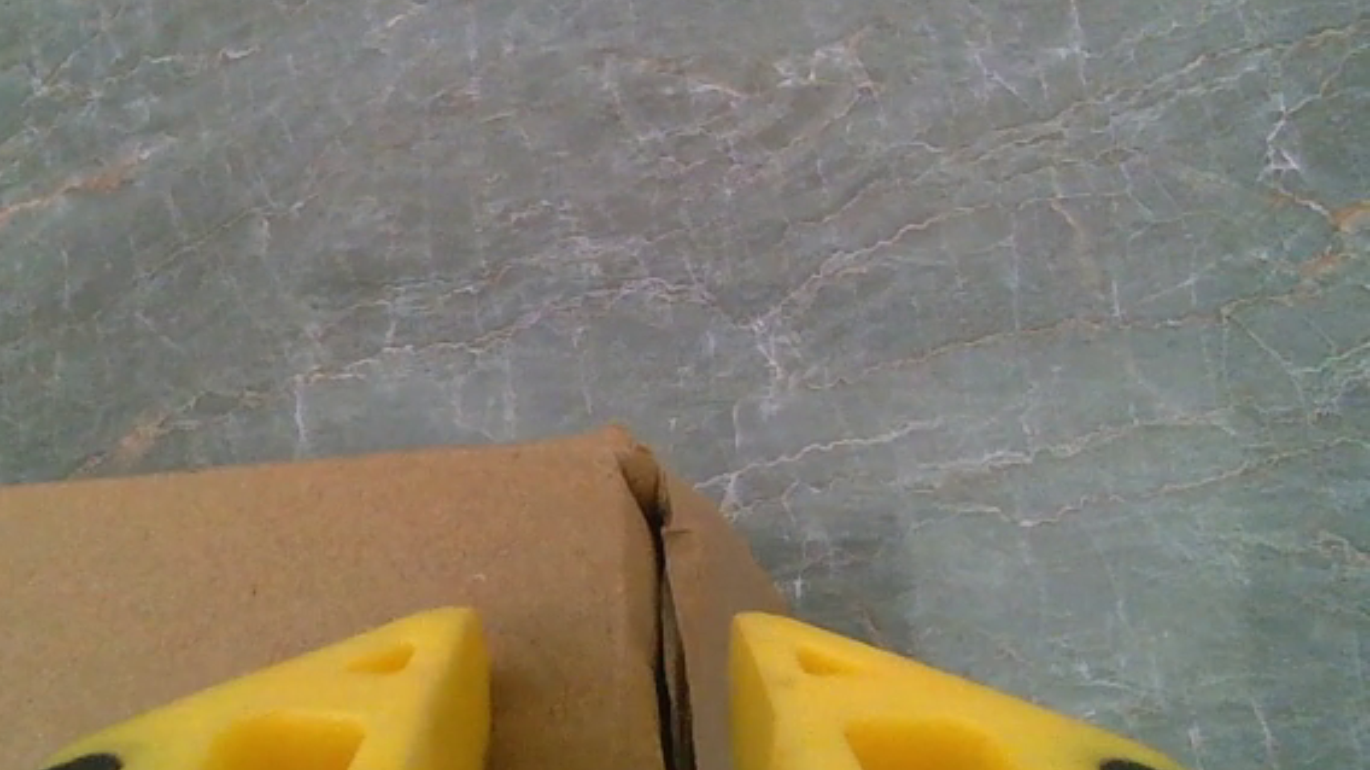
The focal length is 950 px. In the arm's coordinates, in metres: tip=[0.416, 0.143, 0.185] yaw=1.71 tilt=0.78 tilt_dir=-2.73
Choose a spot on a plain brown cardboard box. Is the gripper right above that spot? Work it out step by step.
Plain brown cardboard box: pixel (10, 621)
Spot straight below the gripper: (775, 610)
Error right in the picture ≈ -0.073 m
Error up in the picture ≈ 0.003 m
Picture right, in the arm's axes = (cos(yaw), sin(yaw)) = (cos(1.71), sin(1.71)) = (-0.139, 0.990)
Picture up, in the arm's axes = (-sin(yaw), cos(yaw)) = (-0.990, -0.139)
Move = error right × picture right + error up × picture up = -0.073 × (-0.139, 0.990) + 0.003 × (-0.990, -0.139) = (0.007, -0.073) m
Goal = tip + move = (0.416, 0.143) + (0.007, -0.073) = (0.423, 0.070) m
Length of the move = √(0.007² + (-0.073)²) = 0.073 m
Lined up (within 0.02 m)? 0.073 ≥ 0.02, so no
